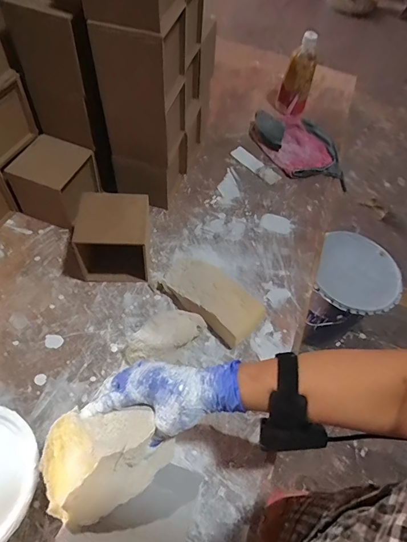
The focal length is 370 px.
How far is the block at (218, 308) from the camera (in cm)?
62.0
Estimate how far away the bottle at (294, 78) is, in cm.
90.6
